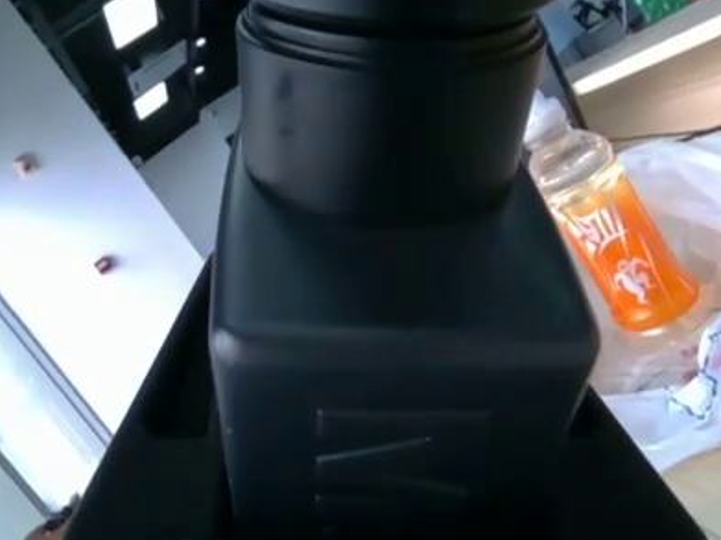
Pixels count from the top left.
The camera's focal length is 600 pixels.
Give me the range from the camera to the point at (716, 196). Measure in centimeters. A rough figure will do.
52 cm
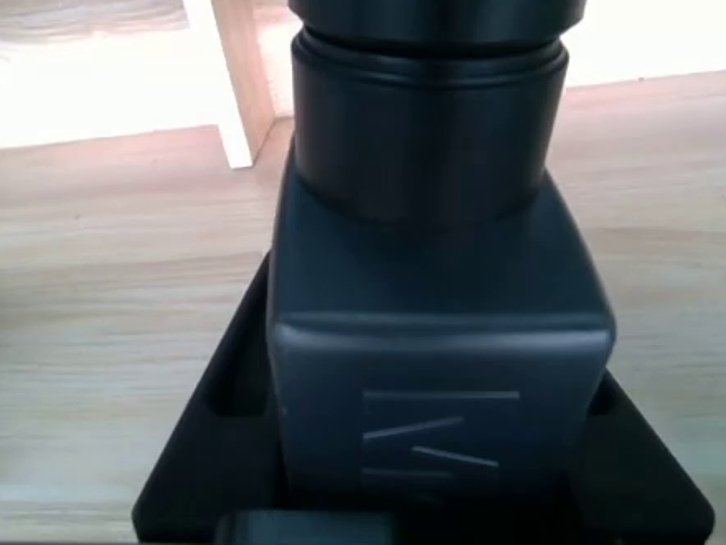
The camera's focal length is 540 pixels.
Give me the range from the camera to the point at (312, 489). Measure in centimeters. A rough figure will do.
7 cm
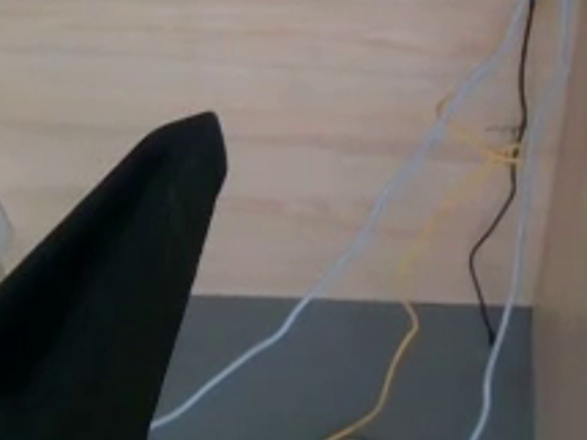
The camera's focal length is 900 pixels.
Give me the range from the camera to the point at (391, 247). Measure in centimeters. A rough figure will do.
118 cm
